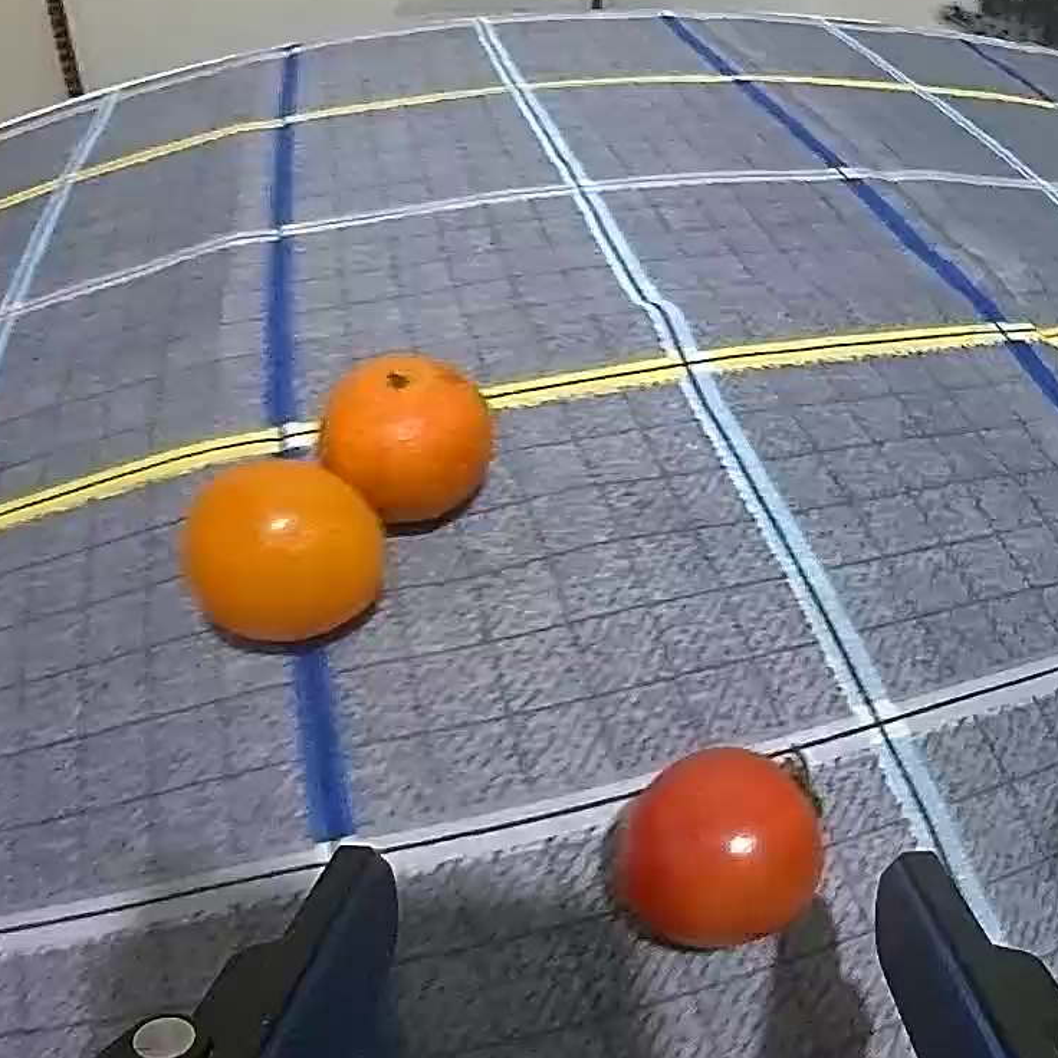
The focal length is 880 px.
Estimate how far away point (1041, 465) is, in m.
0.212
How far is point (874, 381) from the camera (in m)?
0.226
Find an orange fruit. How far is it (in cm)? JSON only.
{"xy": [281, 548], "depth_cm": 14.8}
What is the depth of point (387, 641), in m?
0.169
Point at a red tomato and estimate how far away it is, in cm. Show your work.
Position in the image: (719, 847)
Edges: (643, 924), (798, 780)
Size in pixels = sqrt((798 - 643)**2 + (924 - 780)**2) = 212 px
Actual size ~ 3.2 cm
Depth = focal length * actual size / size in pixels = 880 * 3.2 / 212 = 13.3 cm
